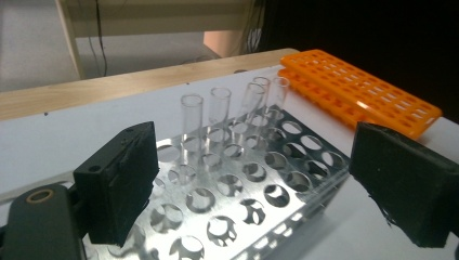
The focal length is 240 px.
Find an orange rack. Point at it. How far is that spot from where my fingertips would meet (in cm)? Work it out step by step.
Where the fingertips would meet: pixel (250, 134), depth ≈ 11.2 cm
Orange rack: pixel (356, 96), depth ≈ 35.7 cm
Forward = object depth - fingertip depth = 35.7 - 11.2 = 24.5 cm
Right of the fingertips ≈ 18.5 cm
Down from the fingertips ≈ -5.3 cm
Straight-line distance = √(forward² + right² + down²) = √(24.5² + 18.5² + (-5.3)²) = 31.2 cm
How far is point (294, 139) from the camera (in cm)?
21.1
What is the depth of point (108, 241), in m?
0.07
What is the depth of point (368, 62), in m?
1.08
